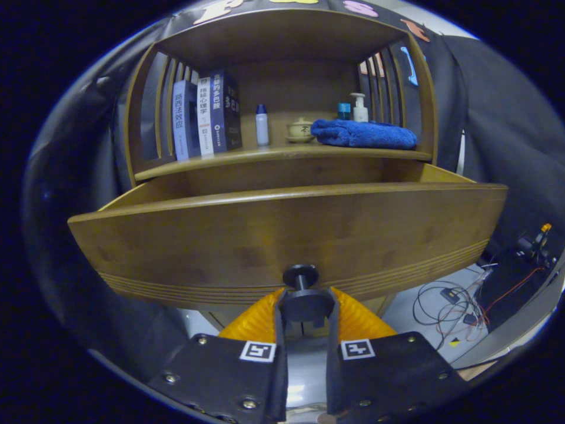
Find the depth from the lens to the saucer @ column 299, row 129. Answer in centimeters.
45.2 centimeters
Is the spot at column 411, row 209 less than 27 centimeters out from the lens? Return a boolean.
True
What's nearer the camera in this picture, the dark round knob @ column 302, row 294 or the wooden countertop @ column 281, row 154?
The dark round knob
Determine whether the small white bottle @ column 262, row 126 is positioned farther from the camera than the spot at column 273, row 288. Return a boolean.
True
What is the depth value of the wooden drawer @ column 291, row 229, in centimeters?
12.7 centimeters
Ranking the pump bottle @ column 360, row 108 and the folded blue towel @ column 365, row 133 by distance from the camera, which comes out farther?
The pump bottle
